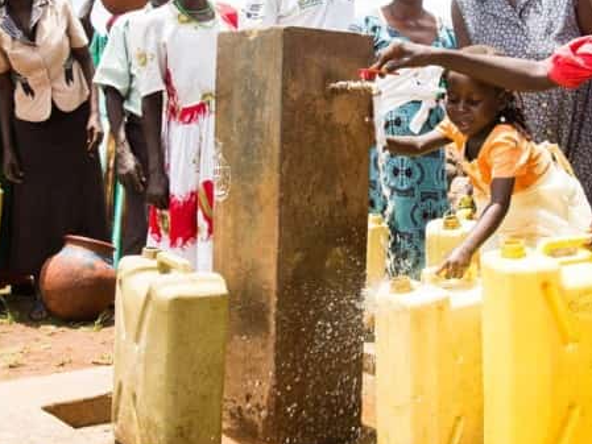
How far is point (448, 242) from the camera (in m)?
3.750
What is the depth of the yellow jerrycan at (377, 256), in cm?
450.8
